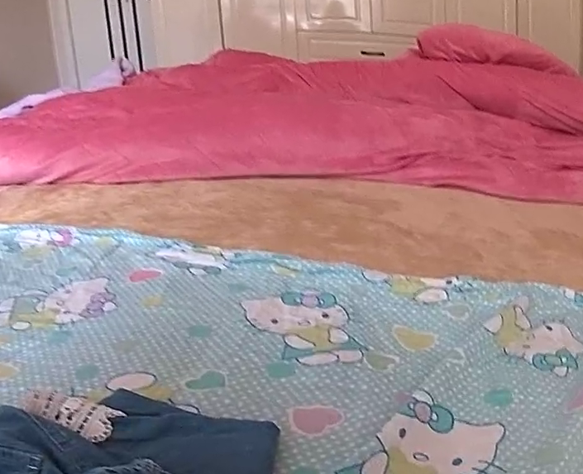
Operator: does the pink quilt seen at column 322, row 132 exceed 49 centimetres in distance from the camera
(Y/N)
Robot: Y
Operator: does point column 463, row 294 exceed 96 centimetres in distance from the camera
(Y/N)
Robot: N
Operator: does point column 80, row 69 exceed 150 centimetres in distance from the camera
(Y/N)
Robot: Y
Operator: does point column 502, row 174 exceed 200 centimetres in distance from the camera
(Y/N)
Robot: N
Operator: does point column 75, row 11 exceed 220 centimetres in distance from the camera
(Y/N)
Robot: Y
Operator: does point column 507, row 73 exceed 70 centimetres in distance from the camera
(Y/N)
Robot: Y
